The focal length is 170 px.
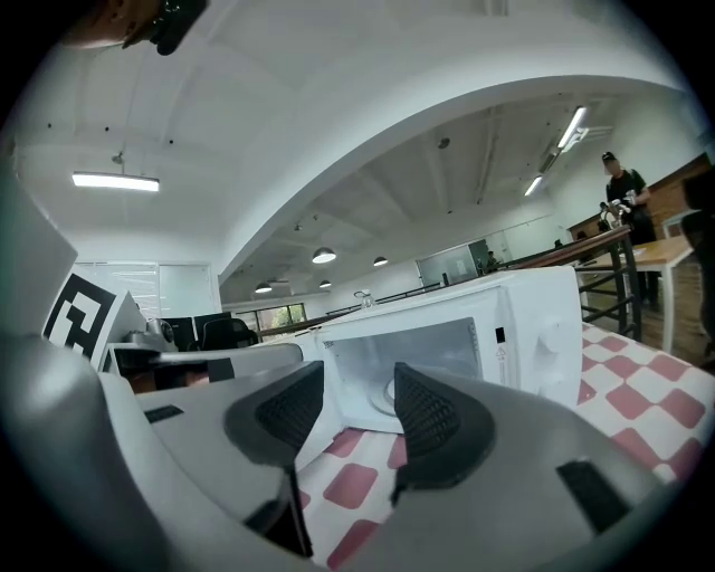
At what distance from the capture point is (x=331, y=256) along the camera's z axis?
3.524 m

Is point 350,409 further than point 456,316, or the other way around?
point 350,409

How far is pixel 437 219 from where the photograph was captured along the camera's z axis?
16.084 ft

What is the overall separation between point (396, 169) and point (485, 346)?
3.801m

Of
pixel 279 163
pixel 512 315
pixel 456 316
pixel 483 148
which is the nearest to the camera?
pixel 512 315

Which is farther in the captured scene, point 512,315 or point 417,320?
point 417,320

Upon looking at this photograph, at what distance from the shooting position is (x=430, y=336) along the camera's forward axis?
1.555 feet

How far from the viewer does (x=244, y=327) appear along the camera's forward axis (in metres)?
1.075

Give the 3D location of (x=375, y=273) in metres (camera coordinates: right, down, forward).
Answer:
(0.583, -0.313, 5.683)

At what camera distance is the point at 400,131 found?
3.196 ft

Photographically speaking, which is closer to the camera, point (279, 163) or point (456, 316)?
point (456, 316)

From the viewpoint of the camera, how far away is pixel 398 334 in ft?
1.700

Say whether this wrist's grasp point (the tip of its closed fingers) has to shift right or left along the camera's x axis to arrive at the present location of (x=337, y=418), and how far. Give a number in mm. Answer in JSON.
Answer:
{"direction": "left", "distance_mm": 38}

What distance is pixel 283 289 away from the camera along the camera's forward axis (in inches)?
203.63

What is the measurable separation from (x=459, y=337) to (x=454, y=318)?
283mm

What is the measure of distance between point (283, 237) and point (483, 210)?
5.809 m

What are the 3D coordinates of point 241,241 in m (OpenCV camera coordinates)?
(-1.666, -0.578, 2.088)

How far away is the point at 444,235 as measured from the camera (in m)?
4.800

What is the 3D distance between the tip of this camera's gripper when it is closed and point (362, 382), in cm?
38.1

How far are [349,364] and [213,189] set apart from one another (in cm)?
387.7

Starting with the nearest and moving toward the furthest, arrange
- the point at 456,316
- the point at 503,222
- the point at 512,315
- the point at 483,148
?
the point at 512,315
the point at 456,316
the point at 483,148
the point at 503,222

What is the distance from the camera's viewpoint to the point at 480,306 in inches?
7.92

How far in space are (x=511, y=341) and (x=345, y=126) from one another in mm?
1758

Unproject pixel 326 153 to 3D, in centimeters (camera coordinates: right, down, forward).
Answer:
(-27.8, -112.0, 124.4)

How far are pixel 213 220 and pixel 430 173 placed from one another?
15.588 feet

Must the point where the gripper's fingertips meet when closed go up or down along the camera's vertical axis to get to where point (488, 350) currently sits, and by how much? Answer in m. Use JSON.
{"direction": "down", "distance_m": 0.043}

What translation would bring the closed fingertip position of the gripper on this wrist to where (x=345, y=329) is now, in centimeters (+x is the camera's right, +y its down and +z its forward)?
(-1.7, 3.2, 19.4)
